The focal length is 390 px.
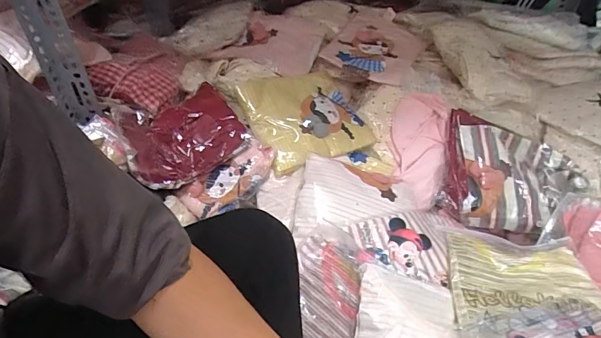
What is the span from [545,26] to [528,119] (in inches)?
12.73

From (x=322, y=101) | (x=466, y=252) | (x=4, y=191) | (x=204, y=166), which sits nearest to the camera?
(x=4, y=191)

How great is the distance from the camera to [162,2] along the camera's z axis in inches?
53.85

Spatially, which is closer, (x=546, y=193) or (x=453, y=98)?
(x=546, y=193)

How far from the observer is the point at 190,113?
787 mm

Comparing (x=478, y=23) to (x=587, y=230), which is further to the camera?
(x=478, y=23)

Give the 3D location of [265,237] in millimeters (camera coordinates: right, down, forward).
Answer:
(-46, 90, 504)

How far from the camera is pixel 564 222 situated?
0.715m

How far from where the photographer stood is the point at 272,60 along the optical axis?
86.8cm

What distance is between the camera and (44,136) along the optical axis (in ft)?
0.861

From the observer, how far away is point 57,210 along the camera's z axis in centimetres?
26.8

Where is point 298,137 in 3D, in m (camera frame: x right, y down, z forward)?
(-0.005, -0.063, 0.778)

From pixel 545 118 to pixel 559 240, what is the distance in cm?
33.9

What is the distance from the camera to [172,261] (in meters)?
0.347

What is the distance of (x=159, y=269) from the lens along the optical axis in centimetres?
34.1

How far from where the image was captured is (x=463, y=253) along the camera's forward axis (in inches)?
25.64

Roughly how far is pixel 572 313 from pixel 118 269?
58.3 cm

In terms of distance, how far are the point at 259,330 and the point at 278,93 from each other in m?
0.563

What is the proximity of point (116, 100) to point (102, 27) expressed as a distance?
66.8cm

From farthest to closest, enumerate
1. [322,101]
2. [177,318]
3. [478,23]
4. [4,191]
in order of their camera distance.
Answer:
[478,23] → [322,101] → [177,318] → [4,191]

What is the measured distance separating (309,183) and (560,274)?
43.0 cm

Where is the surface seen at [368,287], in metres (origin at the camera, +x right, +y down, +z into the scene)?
(0.101, 0.175, 0.572)

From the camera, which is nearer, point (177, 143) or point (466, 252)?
point (466, 252)
